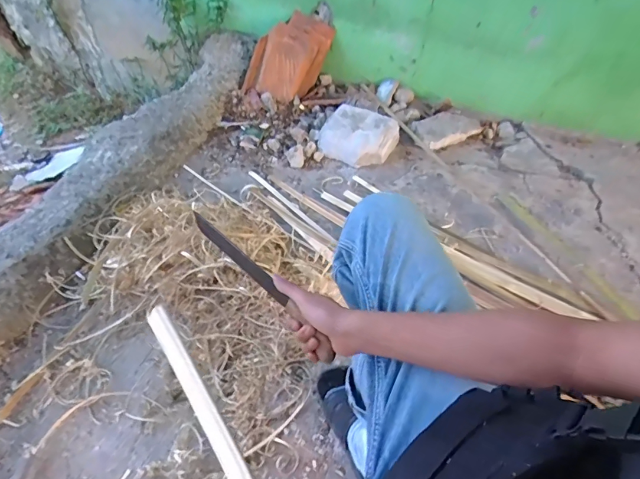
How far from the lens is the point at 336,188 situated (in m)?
1.32

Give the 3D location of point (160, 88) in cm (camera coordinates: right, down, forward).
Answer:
(-87.9, -83.3, 222.2)

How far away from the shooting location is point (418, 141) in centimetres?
142.0

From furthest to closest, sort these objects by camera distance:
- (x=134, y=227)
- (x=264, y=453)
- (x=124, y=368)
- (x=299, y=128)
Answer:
(x=299, y=128) > (x=134, y=227) > (x=124, y=368) > (x=264, y=453)

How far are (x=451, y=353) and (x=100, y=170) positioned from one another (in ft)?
3.80

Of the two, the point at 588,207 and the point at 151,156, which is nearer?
the point at 588,207

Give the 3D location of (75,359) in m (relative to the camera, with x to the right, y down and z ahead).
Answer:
(-0.537, 0.264, 0.884)

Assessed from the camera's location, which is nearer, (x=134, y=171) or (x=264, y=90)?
(x=134, y=171)

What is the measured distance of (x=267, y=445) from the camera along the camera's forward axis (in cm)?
77.0

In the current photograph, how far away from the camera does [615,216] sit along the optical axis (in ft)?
3.69

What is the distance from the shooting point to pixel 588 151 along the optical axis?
1.32 metres

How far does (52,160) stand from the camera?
2069 millimetres

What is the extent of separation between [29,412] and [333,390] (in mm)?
616

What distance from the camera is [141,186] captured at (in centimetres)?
120.5

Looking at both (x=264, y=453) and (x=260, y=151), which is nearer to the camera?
(x=264, y=453)

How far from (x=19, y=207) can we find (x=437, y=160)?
172.5 cm

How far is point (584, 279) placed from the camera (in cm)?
97.4

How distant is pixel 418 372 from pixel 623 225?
97.6cm

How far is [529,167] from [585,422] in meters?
1.22

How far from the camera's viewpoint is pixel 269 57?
5.082 ft

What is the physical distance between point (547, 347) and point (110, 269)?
1.00 meters

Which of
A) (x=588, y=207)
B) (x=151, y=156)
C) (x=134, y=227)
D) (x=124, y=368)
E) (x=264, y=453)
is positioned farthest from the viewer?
(x=151, y=156)

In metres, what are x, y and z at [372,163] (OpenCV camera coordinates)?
(0.179, -0.259, 1.375)
